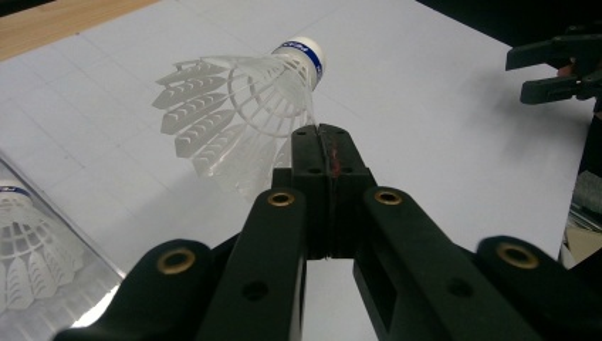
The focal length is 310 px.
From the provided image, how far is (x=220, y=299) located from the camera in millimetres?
52

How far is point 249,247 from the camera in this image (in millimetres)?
64

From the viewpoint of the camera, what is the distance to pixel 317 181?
0.292 ft

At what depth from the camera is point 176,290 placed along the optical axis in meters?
0.055

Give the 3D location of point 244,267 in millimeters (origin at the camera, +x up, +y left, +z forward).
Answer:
(-18, 11, 59)

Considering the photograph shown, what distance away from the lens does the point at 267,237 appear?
0.218ft

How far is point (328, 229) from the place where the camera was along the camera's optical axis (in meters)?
0.091

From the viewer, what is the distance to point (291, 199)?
80 millimetres

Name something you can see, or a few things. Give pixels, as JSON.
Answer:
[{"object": "shuttlecock", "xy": [242, 121]}]

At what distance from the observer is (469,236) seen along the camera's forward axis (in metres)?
0.402

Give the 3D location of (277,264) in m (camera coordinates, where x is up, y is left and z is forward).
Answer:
(-0.018, 0.005, 0.059)
